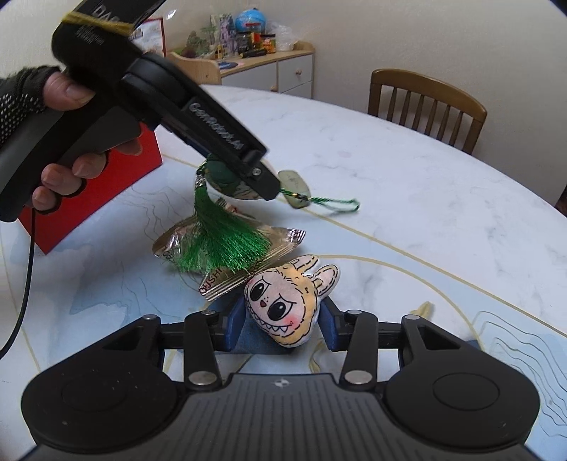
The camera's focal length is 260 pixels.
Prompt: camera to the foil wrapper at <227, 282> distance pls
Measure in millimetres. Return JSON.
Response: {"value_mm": 167}

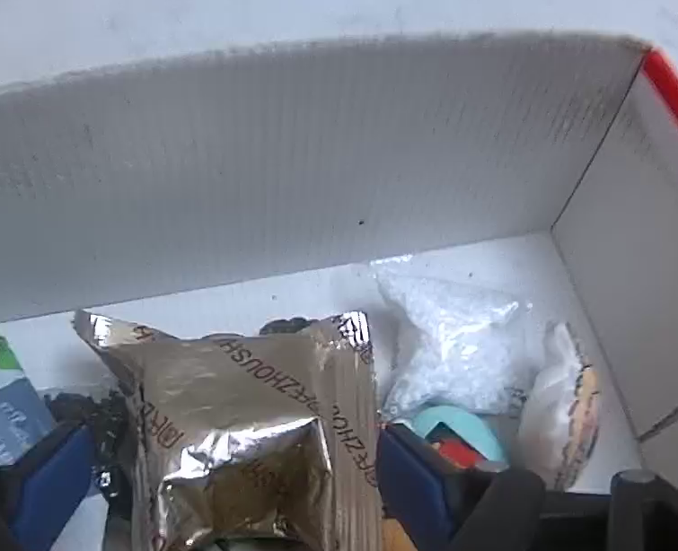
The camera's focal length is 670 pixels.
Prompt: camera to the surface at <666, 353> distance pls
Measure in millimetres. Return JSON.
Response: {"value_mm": 218}

